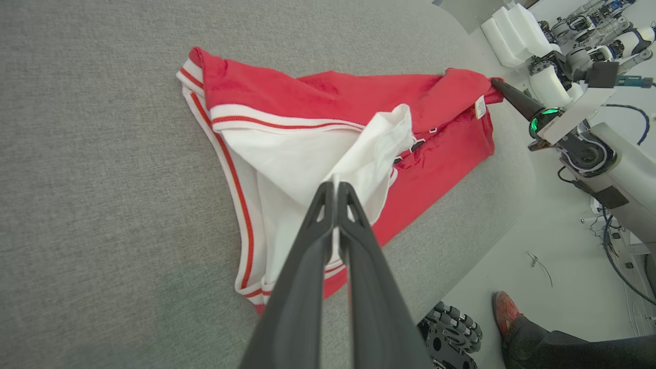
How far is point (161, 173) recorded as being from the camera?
15.7 centimetres

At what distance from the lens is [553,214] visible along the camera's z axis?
5.167 ft

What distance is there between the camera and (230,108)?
162 millimetres

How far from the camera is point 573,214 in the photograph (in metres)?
1.751

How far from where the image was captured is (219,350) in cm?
15.3

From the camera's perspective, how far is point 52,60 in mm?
143

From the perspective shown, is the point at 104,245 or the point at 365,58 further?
the point at 365,58

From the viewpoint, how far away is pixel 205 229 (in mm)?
163

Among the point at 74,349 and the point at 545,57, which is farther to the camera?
the point at 545,57

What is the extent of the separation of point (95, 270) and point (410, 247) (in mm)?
252

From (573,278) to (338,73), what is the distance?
2.033 metres

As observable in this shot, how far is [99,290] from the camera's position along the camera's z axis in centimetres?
12.8

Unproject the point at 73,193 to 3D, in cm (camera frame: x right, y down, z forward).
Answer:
(-14.0, 1.0, 13.2)

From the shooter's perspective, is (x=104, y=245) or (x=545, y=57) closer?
(x=104, y=245)

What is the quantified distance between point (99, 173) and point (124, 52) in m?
0.089

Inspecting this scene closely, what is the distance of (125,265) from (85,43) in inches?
5.77

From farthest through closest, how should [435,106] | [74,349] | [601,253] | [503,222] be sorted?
[601,253] > [503,222] > [435,106] > [74,349]

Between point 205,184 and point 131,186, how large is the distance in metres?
0.041

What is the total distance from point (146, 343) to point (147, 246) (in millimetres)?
53

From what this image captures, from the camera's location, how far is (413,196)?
0.270 m

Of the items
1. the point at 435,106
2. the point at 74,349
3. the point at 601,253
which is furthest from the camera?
the point at 601,253

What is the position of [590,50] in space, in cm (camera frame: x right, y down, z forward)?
(233.2, -111.8, 208.6)

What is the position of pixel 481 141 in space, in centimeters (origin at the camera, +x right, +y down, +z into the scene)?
(23.6, -5.4, 38.1)
